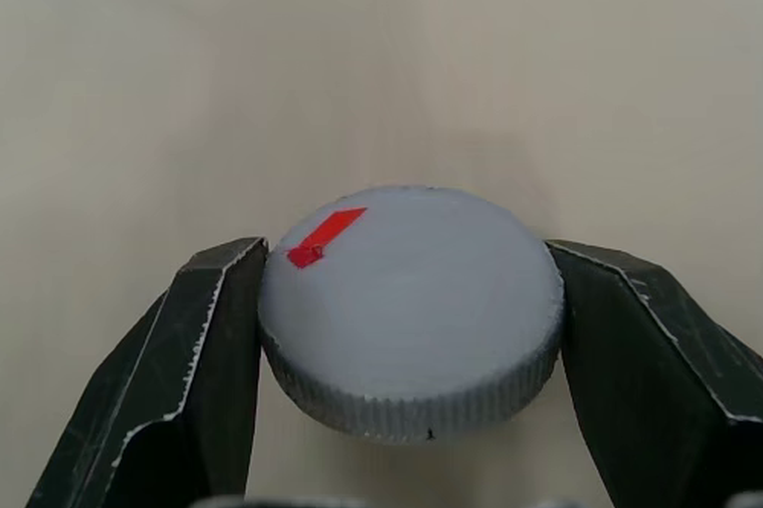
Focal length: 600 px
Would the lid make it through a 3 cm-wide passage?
no
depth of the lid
8.5 cm
